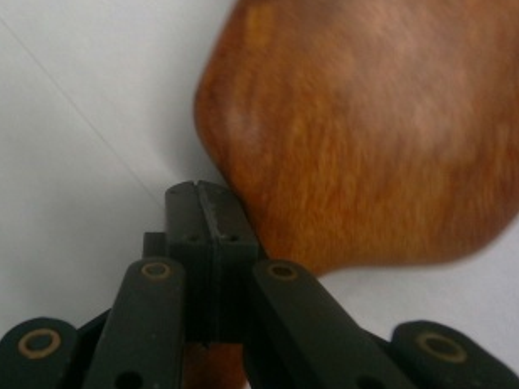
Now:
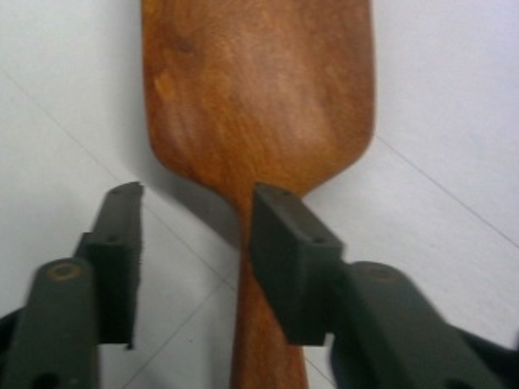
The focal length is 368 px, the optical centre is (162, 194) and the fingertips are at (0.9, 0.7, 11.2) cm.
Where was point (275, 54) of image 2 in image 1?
[442, 65]
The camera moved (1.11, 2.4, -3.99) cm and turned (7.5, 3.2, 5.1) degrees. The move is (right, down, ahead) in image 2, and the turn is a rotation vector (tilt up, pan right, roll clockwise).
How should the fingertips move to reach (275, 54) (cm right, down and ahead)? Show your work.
In image 1: (442, 65)
Lens distortion: small
With the camera's turn undone = (442, 65) rotated by (-7.5, -3.2, -5.1) degrees = (392, 99)
Shift in x = 392 - 275 = 117 px
Pixels from centre = 392 - 162 = 230 px
Depth = (focal length * move right - pixels from centre * move ahead) / shift = (368 * 1.11 - 230 * (-3.99)) / 117 = (408.48 - (-917.7)) / 117 = 1326.18 / 117 = 11.3 cm
Right of the camera = (x - centre x) * depth / focal length = (275 - 162) * 11.3 / 368 = 3.5 cm
Down from the camera = (y - centre y) * depth / focal length = (54 - 194) * 11.3 / 368 = -4.3 cm
Offset = (right, down, depth) - fingertips = (3.5, -4.3, 11.3) - (0.9, 0.7, 11.2) = (2.6, -5.0, 0.1) cm
Is that point where the fingertips would close? no
